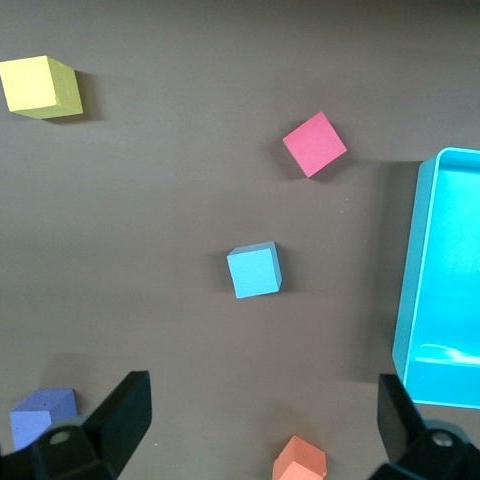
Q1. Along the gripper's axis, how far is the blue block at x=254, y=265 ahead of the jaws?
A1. The blue block at x=254, y=265 is 0.345 meters ahead.

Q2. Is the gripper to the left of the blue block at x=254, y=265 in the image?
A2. no

